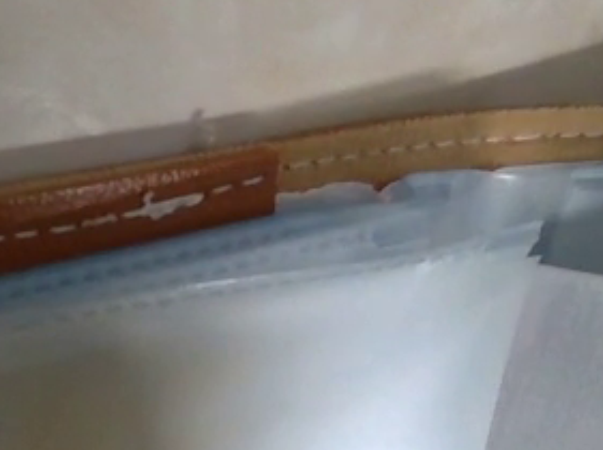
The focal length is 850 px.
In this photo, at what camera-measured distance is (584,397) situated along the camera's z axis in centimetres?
10.0

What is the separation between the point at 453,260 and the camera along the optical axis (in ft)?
0.281

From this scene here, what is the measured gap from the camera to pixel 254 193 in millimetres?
74

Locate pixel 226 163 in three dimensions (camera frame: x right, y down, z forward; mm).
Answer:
(-6, -5, 72)

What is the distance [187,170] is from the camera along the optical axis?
0.070 m

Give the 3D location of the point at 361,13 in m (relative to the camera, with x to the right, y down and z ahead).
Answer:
(0.005, -0.019, 0.080)

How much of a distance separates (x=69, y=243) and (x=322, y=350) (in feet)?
0.092

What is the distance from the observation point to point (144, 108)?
0.070 metres

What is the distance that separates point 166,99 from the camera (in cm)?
7.1

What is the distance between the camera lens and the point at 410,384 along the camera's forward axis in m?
0.091

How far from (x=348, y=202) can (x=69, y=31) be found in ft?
0.098

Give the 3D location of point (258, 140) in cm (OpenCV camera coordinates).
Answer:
(-0.4, -0.7, 7.7)

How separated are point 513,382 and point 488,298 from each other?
1.4 centimetres

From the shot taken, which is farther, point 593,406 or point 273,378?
point 593,406

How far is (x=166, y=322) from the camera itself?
0.070m

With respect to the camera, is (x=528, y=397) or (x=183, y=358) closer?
(x=183, y=358)

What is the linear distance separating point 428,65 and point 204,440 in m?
0.042

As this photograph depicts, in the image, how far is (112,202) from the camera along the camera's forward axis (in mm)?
67

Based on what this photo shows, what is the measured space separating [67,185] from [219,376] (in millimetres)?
23

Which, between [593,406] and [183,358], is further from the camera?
[593,406]
